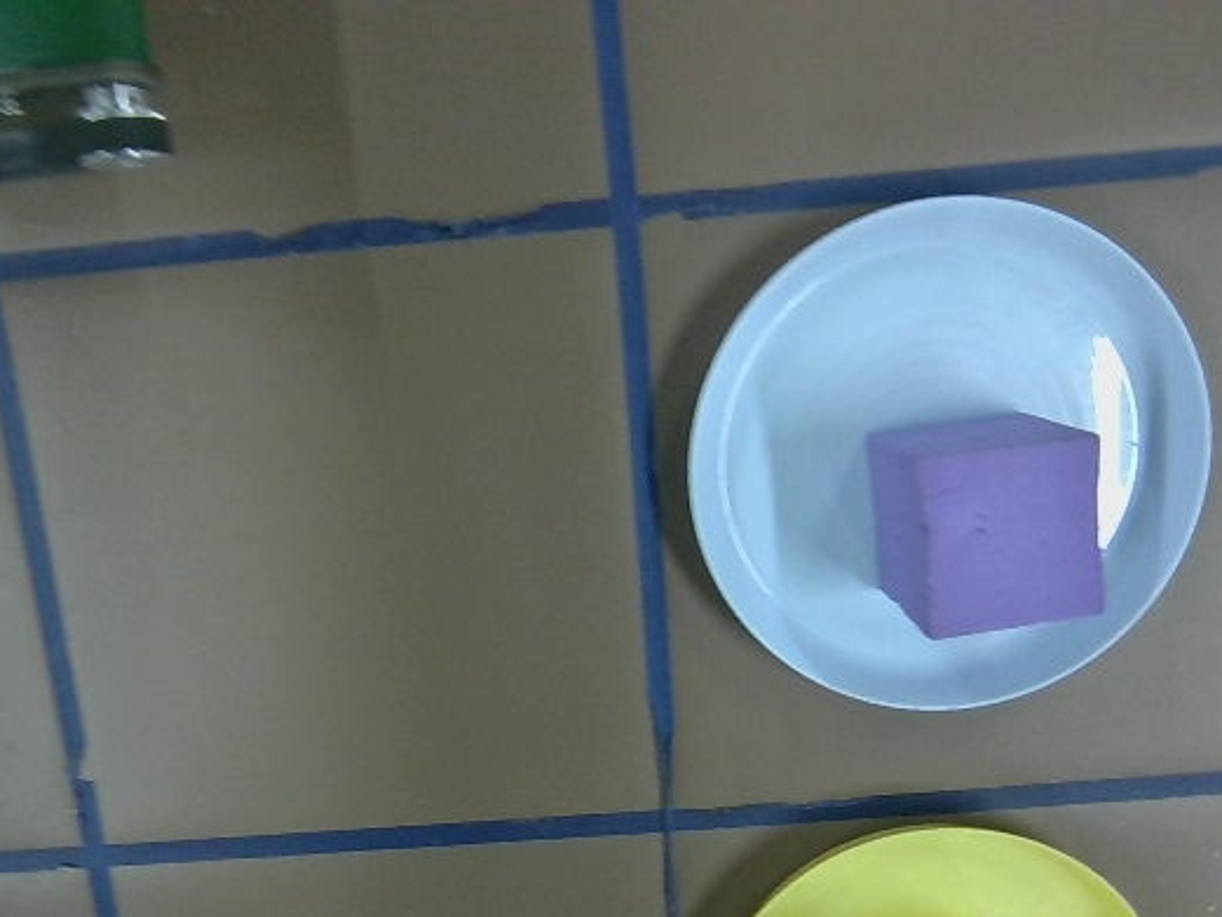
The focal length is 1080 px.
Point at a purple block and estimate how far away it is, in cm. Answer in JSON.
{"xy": [983, 503], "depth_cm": 36.6}
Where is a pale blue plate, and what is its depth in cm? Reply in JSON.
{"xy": [962, 306], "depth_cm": 40.2}
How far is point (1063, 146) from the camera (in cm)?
39.3
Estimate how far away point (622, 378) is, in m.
0.416
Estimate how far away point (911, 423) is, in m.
0.413
